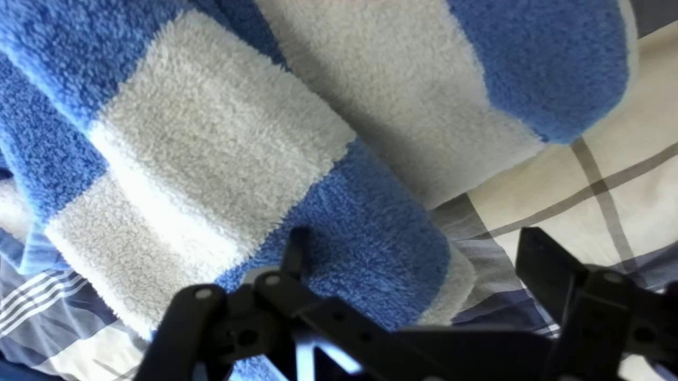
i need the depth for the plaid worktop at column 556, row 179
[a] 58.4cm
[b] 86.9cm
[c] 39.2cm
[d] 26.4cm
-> [d]
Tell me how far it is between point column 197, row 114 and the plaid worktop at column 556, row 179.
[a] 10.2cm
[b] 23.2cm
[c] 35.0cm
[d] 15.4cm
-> [b]
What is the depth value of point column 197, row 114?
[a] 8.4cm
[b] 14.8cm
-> [b]
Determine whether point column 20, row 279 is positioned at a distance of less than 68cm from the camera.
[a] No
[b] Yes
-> [b]
